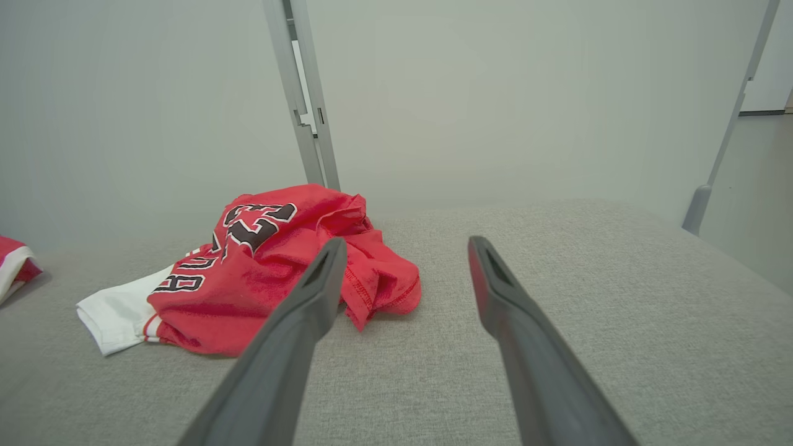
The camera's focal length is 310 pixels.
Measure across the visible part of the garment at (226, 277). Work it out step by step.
Physical span: about 33.3 cm
Edges: (78, 308), (385, 245)
Span in pixels = sqrt((385 - 78)^2 + (308 - 245)^2) = 313 px
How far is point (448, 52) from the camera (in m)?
0.624
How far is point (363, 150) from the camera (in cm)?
71.8
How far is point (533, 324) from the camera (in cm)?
7.2
